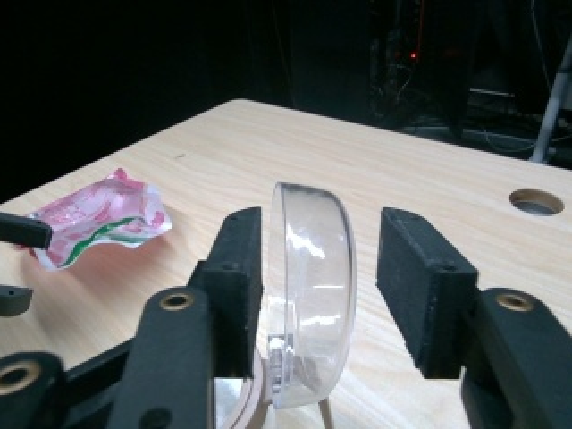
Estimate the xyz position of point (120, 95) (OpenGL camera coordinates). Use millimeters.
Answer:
(-571, 410, -1337)

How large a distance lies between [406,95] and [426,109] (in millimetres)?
124

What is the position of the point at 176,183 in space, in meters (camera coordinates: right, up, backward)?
(-0.145, 0.041, -0.513)

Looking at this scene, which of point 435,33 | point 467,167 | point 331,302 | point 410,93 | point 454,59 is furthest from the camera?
point 410,93

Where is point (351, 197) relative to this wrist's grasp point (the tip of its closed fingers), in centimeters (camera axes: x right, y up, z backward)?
(6.5, 2.6, -33.1)

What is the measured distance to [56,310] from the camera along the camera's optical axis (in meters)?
0.348

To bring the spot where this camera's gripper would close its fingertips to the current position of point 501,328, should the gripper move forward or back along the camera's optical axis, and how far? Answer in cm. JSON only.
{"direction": "back", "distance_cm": 5.1}

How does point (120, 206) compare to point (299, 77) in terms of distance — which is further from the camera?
point (299, 77)

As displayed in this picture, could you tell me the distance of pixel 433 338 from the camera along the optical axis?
0.249 feet

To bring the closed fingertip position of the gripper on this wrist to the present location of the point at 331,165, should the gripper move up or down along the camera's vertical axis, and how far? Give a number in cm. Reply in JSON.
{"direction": "up", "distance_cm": 7.0}

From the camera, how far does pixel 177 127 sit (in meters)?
0.671

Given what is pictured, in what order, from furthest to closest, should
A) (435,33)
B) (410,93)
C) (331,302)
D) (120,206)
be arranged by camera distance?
(410,93) → (435,33) → (120,206) → (331,302)

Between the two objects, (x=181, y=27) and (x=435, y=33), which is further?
(x=435, y=33)

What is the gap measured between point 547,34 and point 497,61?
1.157ft

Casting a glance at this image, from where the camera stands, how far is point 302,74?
5.296 feet

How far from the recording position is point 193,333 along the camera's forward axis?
60 mm

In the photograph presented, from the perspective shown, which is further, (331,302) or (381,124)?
(381,124)

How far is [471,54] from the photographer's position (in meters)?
1.422

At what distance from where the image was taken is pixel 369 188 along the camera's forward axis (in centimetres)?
45.4

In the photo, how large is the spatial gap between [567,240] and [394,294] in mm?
346

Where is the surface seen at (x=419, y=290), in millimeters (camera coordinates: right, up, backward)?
(27, -15, -78)

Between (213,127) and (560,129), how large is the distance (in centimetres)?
160.7

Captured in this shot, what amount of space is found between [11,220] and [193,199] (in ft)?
0.681

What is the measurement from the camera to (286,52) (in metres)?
1.574

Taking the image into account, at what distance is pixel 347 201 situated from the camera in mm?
437

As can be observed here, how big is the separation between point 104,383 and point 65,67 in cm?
136.4

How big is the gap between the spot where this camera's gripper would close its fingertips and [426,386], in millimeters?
198
